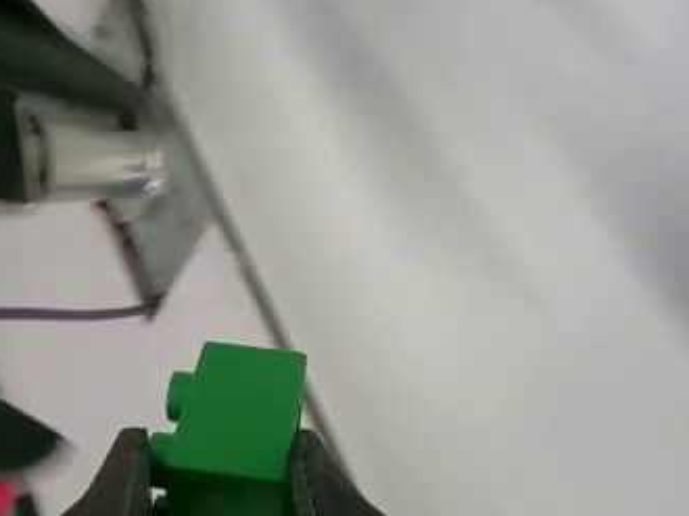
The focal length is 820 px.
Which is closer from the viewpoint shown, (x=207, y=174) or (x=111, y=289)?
(x=207, y=174)

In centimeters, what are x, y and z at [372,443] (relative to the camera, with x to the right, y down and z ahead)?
(1.4, 9.7, 42.6)

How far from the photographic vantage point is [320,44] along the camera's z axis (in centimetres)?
42.8

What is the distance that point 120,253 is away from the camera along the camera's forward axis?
24.08 inches

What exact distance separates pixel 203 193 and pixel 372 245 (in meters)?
0.16

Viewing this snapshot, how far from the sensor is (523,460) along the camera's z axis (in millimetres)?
354

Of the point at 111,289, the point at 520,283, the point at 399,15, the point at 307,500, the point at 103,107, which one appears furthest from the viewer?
the point at 111,289

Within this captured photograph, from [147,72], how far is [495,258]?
1.017 feet

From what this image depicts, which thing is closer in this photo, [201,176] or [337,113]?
[337,113]

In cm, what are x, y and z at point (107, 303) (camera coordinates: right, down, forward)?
(-19.4, 3.7, 65.4)

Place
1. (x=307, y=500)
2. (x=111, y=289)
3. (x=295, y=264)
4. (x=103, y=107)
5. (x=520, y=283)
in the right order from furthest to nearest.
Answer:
(x=111, y=289) > (x=295, y=264) > (x=520, y=283) > (x=103, y=107) > (x=307, y=500)

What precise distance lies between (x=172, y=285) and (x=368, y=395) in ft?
0.65

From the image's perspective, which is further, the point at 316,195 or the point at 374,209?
the point at 316,195

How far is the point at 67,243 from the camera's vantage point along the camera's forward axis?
70.4 centimetres

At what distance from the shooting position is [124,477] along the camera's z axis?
0.11m

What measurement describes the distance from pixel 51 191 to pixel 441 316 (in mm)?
286

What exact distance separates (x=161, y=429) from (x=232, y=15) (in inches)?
11.97

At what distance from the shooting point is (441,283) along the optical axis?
380mm

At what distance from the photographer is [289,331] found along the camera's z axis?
47.3 cm

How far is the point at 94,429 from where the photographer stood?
0.71 meters

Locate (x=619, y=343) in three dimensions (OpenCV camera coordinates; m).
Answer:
(0.101, 0.032, 0.317)

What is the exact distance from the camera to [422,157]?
383mm

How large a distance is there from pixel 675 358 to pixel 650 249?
0.04 m
